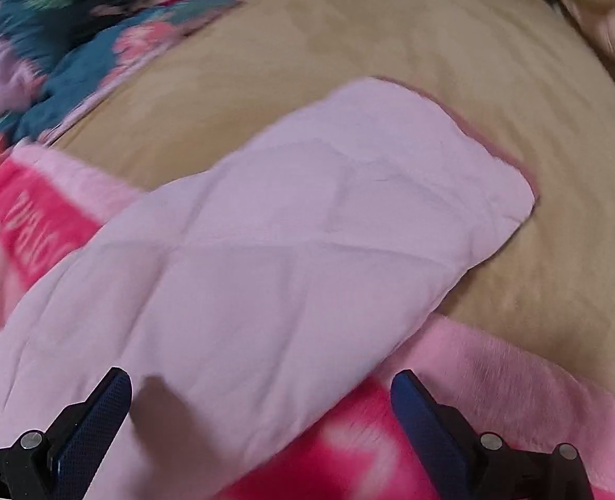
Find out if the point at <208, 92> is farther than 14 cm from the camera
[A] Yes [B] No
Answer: [A]
